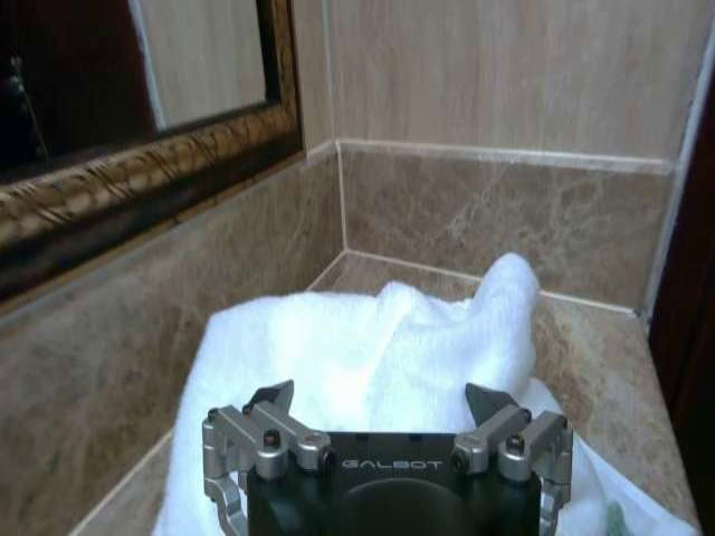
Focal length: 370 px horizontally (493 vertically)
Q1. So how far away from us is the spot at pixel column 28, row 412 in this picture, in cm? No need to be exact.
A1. About 22 cm.

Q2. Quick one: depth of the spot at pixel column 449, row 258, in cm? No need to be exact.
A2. About 47 cm.

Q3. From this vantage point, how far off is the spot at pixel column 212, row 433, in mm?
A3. About 156 mm.

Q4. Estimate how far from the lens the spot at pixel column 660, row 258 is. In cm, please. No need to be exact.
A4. About 36 cm.

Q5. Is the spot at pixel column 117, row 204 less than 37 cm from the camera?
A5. Yep.

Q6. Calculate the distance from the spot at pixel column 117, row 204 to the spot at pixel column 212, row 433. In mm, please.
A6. About 158 mm.

